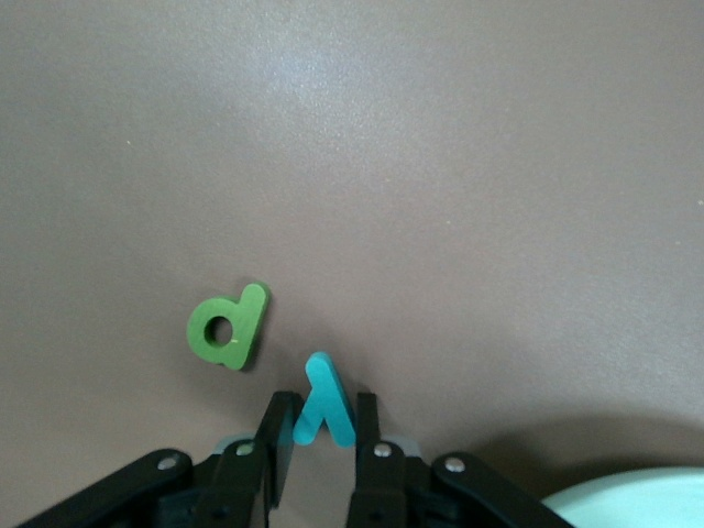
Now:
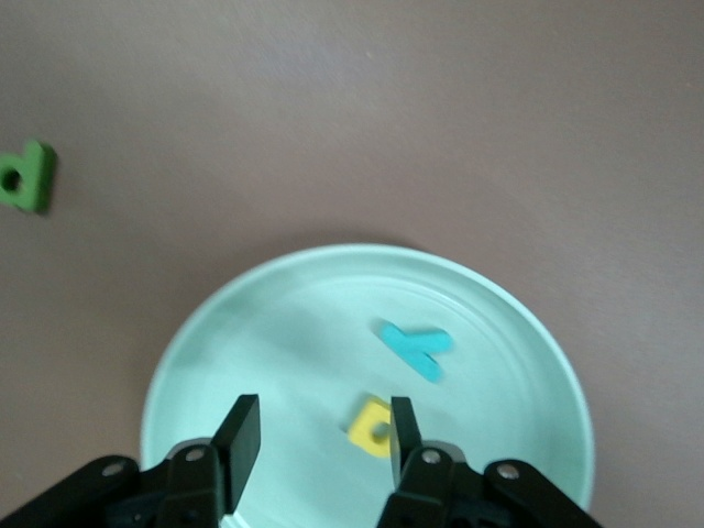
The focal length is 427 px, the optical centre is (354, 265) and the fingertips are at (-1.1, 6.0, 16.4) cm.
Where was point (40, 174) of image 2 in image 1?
[258, 324]
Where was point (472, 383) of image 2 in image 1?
out of view
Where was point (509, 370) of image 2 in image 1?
out of view
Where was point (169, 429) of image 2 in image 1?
out of view
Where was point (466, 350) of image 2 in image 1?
out of view
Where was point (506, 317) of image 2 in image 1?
out of view
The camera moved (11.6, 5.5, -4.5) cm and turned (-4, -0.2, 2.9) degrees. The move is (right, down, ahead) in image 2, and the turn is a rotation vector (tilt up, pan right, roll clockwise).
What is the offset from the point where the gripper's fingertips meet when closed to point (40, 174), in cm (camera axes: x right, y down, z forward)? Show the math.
Match in image 1: (258, 324)
Lens distortion: small
Corrected for the turn = (258, 324) rotated by (4, 0.2, -2.9) degrees = (263, 299)
Parallax in x = 263 - 40 = 223 px
Pixels from centre = 263 - 354 = -91 px
Depth = (focal length * move right - pixels from centre * move ahead) / parallax = (427 * 11.6 - (-91) * (-4.5)) / 223 = (4953.2 - 409.5) / 223 = 4543.7 / 223 = 20.4 cm
Right of the camera ~ -15.2 cm
Down from the camera ~ -4.4 cm
Offset = (right, down, depth) - fingertips = (-15.2, -4.4, 20.4) - (-1.1, 6.0, 16.4) = (-14.1, -10.4, 4.0) cm
If I closed now, would that point be between the fingertips? no
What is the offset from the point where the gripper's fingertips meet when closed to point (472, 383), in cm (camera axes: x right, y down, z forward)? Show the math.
Match in image 1: out of view, so can't triangulate
Estimated depth ~ 19.9 cm
Right of the camera = (x - centre x) * depth / focal length = (472 - 354) * 19.9 / 427 = 5.5 cm
Down from the camera = (y - centre y) * depth / focal length = (383 - 265) * 19.9 / 427 = 5.5 cm
Offset = (right, down, depth) - fingertips = (5.5, 5.5, 19.9) - (-1.1, 6.0, 16.4) = (6.6, -0.5, 3.5) cm
If I closed now, would that point be between the fingertips? no
